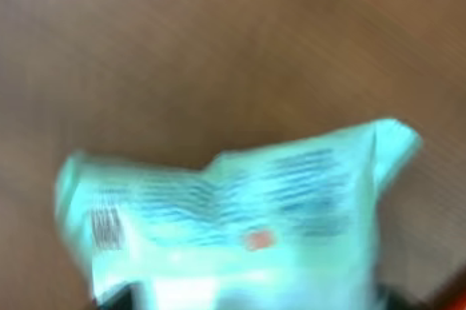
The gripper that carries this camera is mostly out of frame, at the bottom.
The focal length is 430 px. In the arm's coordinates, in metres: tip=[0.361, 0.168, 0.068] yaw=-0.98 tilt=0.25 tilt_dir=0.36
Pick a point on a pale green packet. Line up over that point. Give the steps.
Pale green packet: pixel (241, 238)
Going straight down, the gripper lands at: (250, 218)
Offset right in the image ≈ -0.003 m
Offset up in the image ≈ -0.006 m
Image right, in the arm's axes = (cos(yaw), sin(yaw)) = (cos(-0.98), sin(-0.98)) = (0.557, -0.830)
Image up, in the arm's axes = (-sin(yaw), cos(yaw)) = (0.830, 0.557)
Move = offset right · image right + offset up · image up = -0.003 · (0.557, -0.830) + (-0.006) · (0.830, 0.557) = (-0.007, -0.001) m
Target = tip + move = (0.361, 0.168) + (-0.007, -0.001) = (0.354, 0.167) m
Length of the move = √((-0.007)² + (-0.001)²) = 0.007 m
Lined up before the move (within 0.02 m)? 0.007 < 0.02, so yes
